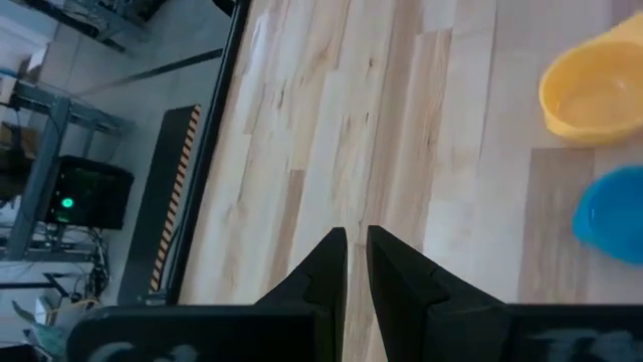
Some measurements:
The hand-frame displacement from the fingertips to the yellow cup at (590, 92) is 9 inches to the right, 1 inch up and 8 inches forward.
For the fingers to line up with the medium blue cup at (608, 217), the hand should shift 8 inches to the right.
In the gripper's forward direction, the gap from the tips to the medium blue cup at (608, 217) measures 4 inches.
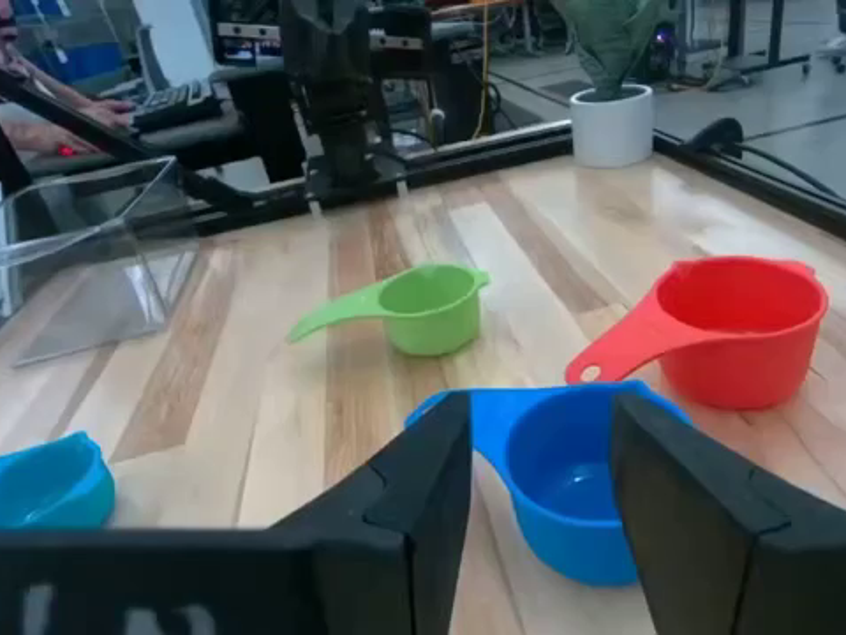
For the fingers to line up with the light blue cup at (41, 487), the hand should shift 10 inches to the left.
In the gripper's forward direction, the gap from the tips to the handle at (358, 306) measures 10 inches.
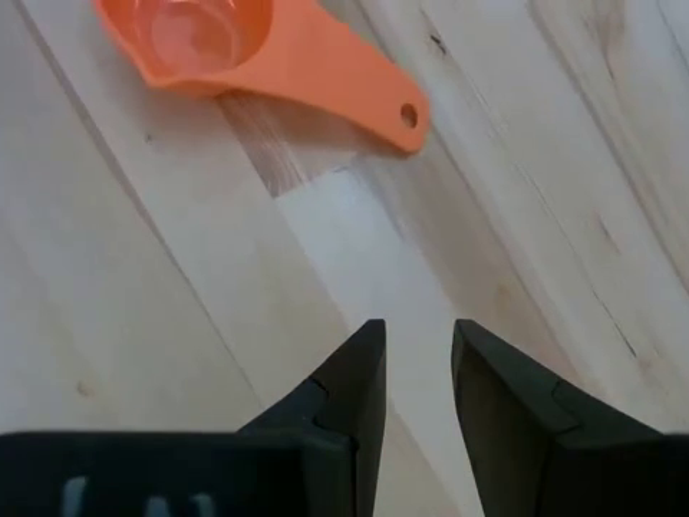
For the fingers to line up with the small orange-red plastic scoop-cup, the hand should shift 2 inches to the left.
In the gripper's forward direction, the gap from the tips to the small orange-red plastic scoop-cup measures 3 inches.
